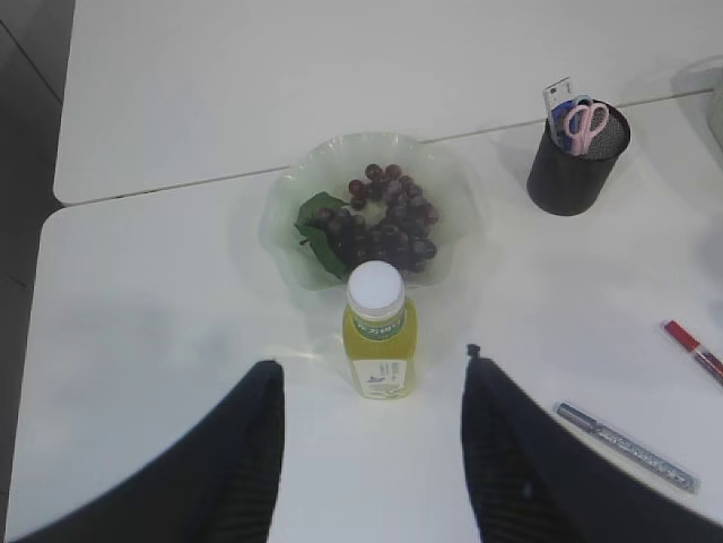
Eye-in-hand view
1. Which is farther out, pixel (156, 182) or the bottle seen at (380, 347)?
Pixel (156, 182).
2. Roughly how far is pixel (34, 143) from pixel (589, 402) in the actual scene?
137.9 centimeters.
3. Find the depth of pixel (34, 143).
137.0 centimeters.
